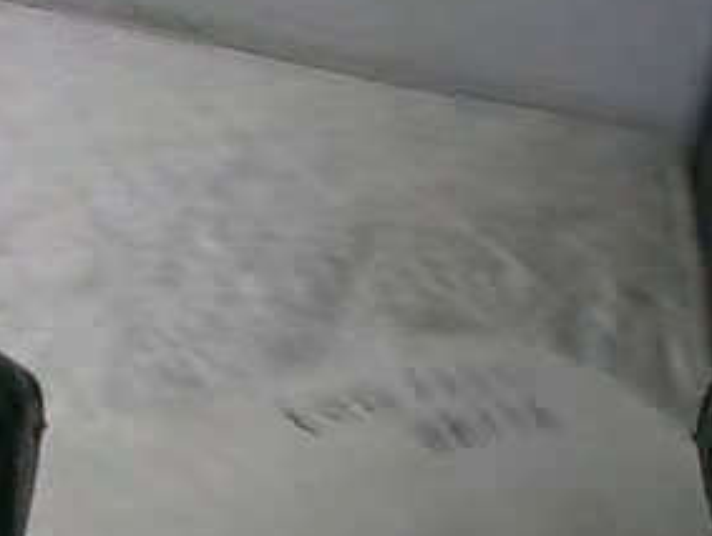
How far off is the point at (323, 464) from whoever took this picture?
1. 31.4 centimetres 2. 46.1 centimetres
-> 2
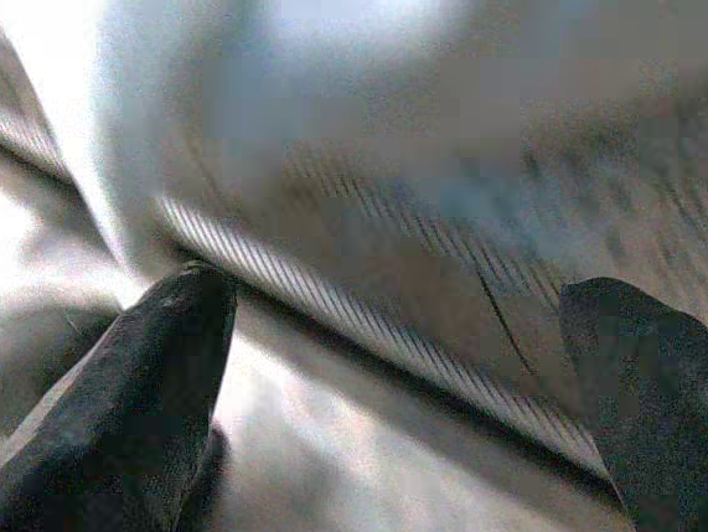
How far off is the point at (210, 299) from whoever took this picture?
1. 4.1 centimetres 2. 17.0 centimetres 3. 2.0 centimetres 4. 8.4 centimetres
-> 4
